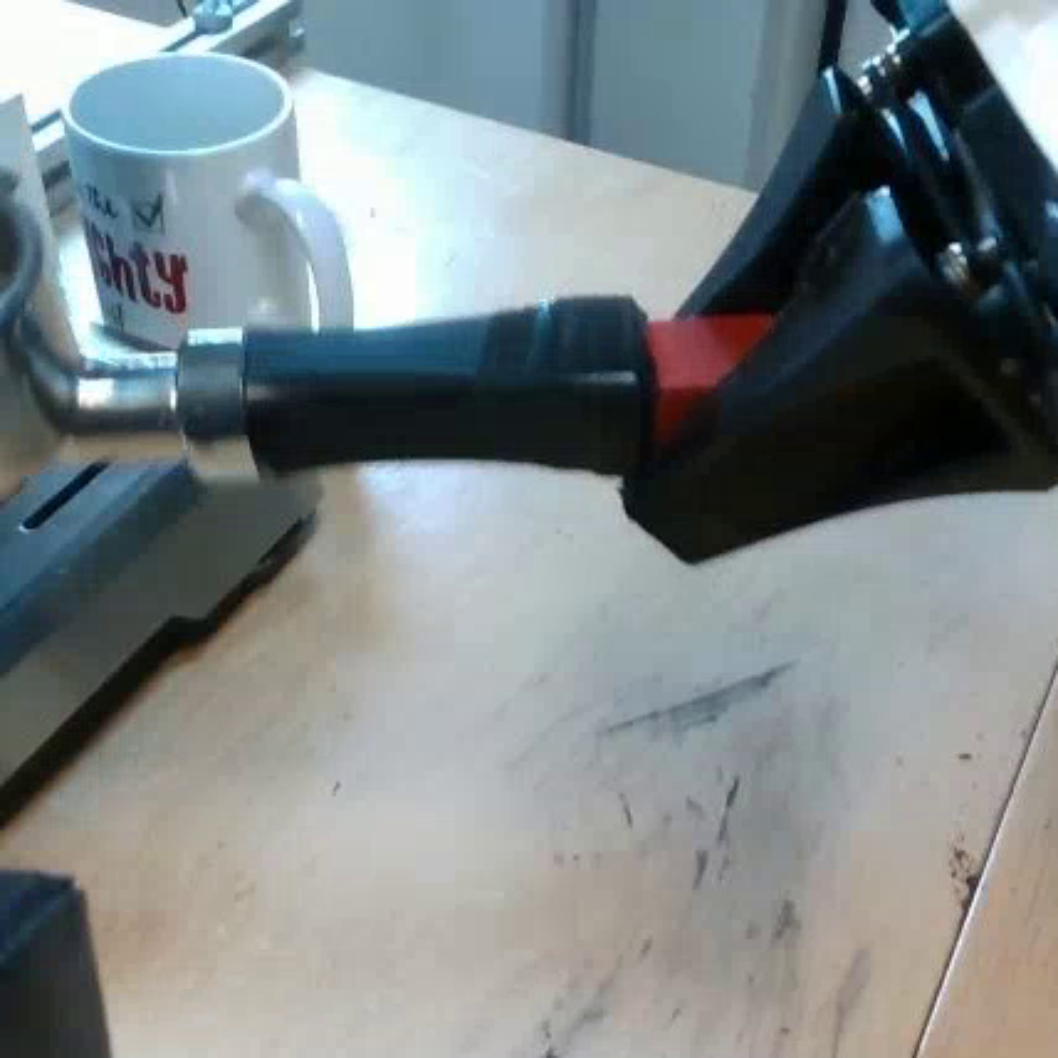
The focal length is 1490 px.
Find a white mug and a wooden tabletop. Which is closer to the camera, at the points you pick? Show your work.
White mug: pixel (189, 186), depth ≈ 51.7 cm
Wooden tabletop: pixel (683, 816), depth ≈ 43.6 cm
Depths: 43.6 < 51.7
Closer: wooden tabletop
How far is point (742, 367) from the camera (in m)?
0.253
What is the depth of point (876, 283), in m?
0.223
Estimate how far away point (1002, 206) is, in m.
0.216
